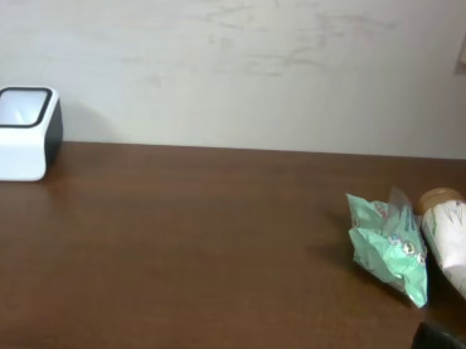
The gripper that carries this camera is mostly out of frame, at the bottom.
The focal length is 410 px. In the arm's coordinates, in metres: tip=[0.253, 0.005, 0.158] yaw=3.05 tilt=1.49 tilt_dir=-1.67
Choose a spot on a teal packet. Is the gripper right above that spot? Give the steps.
Teal packet: at (384, 232)
Where the gripper would land: below the picture
Error right in the picture ≈ 0.168 m
Error up in the picture ≈ 0.235 m
Picture right, in the arm's axes = (cos(yaw), sin(yaw)) = (cos(3.05), sin(3.05)) = (-0.996, 0.091)
Picture up, in the arm's axes = (-sin(yaw), cos(yaw)) = (-0.091, -0.996)
Move = error right × picture right + error up × picture up = 0.168 × (-0.996, 0.091) + 0.235 × (-0.091, -0.996) = (-0.189, -0.219) m
New position = tip + move = (0.253, 0.005) + (-0.189, -0.219) = (0.064, -0.214) m
Distance to move = √((-0.189)² + (-0.219)²) = 0.289 m
Lined up (within 0.02 m)? 0.289 ≥ 0.02, so no
